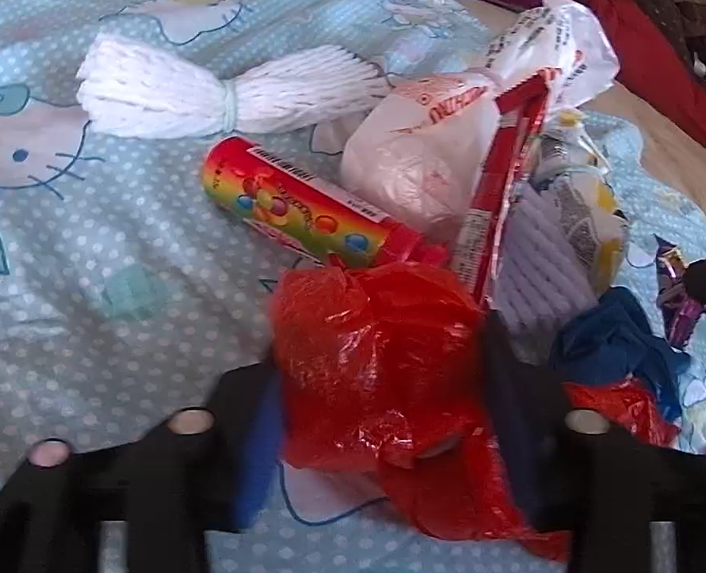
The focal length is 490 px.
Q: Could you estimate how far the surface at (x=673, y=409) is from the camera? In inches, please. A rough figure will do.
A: It's roughly 7 in from the lens.
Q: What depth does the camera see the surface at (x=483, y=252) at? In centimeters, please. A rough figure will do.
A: It's about 15 cm away.
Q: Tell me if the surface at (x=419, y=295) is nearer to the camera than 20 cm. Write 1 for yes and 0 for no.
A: 1
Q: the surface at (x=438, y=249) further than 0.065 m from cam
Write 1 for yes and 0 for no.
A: 1
